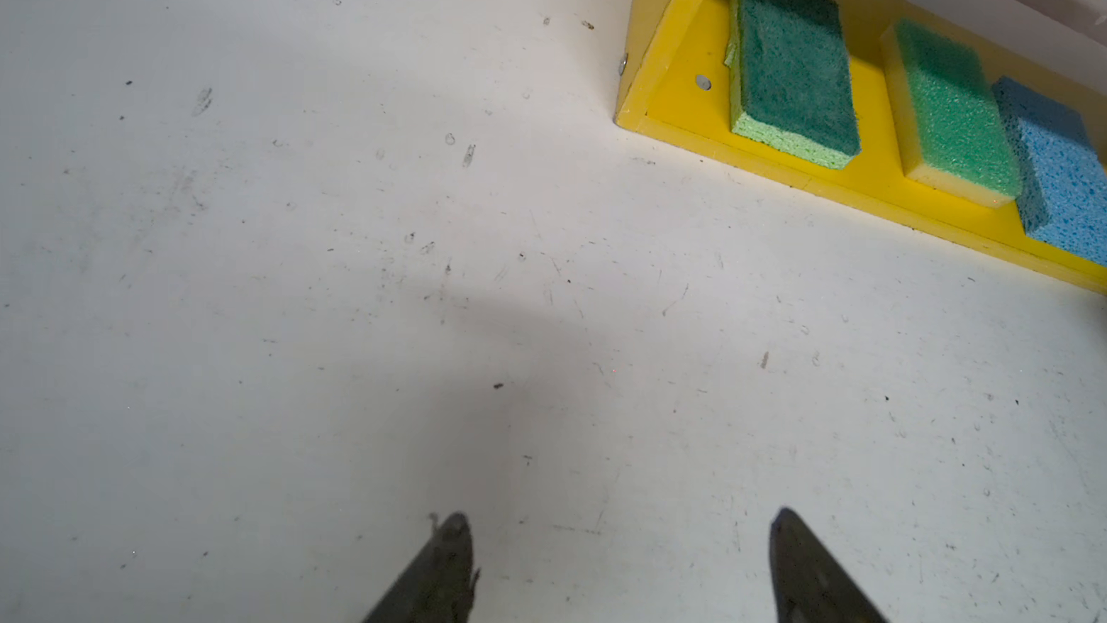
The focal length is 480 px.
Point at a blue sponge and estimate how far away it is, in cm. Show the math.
Pixel: (1069, 207)
Edges: (1015, 81), (1089, 259)
Span in the image = sqrt((1089 - 1015)^2 + (259 - 81)^2) = 193 px
Real span: about 13.0 cm
Distance from the camera = focal length * real span / span in the image = 480 * 13.0 / 193 = 32.3 cm
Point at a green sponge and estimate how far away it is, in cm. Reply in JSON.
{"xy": [785, 53], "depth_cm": 26.4}
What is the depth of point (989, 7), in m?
0.454
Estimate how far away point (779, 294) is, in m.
0.235
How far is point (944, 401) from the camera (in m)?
0.242
